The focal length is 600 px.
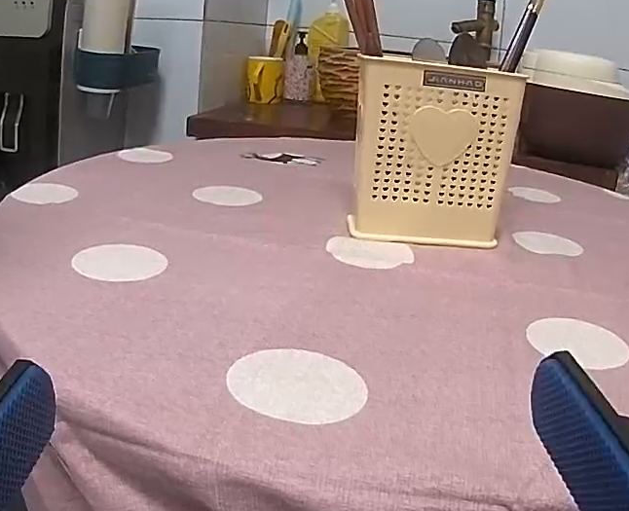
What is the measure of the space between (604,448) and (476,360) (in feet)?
0.824

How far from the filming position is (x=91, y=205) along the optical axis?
522 mm

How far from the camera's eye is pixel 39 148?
0.926 meters

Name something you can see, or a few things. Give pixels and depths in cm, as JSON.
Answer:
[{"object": "round table", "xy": [193, 306], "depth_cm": 36.4}, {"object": "cream plastic utensil holder", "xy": [433, 161], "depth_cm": 48.4}]

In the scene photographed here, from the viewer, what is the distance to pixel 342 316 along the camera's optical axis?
370mm

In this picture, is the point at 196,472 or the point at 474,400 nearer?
the point at 196,472

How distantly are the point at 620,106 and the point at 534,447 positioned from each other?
2.688 ft

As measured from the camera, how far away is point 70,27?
886 millimetres

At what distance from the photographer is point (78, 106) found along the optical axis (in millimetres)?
970

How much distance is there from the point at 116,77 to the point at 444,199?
66.5 centimetres

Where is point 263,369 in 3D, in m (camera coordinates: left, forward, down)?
(0.026, 0.306, 0.059)

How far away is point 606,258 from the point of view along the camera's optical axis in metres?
0.511

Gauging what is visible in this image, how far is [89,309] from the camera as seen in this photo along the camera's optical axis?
342 mm

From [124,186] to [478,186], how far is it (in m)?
0.351

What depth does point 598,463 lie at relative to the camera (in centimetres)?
8.5

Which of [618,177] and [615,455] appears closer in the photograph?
[615,455]

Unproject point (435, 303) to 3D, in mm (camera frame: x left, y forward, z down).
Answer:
(-82, 400, 33)

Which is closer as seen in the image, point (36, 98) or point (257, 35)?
point (36, 98)
